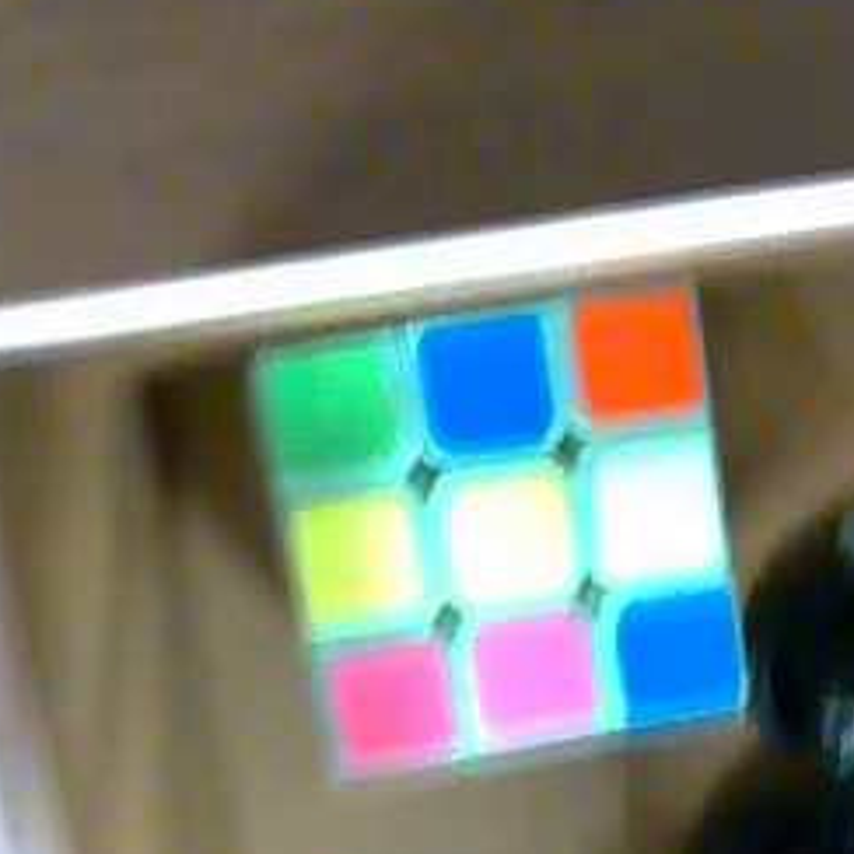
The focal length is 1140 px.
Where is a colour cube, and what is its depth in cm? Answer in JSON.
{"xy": [484, 439], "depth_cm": 14.2}
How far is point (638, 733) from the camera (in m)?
0.209
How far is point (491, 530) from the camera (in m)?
0.143
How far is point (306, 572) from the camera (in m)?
0.144
